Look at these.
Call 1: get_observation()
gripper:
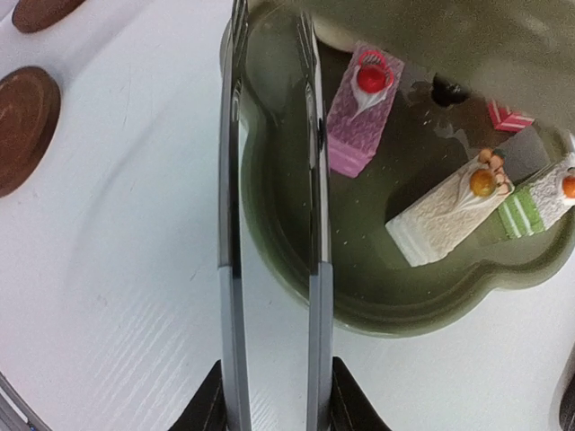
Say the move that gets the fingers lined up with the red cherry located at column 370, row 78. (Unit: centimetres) 4.3 cm right, 8.8 cm up
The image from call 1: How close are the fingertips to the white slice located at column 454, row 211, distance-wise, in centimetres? 10.1 cm
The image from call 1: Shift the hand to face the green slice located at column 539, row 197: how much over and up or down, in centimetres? 14.3 cm right, 4.0 cm up
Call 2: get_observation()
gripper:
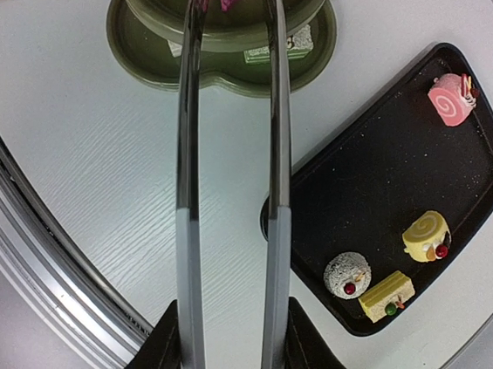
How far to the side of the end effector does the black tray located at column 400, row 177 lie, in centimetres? 20.0 cm right
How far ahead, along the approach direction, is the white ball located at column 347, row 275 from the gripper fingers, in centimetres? 14.9 cm
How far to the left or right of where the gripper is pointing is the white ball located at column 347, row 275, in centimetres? 12.4 cm right
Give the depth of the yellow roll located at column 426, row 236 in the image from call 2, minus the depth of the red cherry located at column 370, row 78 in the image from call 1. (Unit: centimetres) 16.2 cm
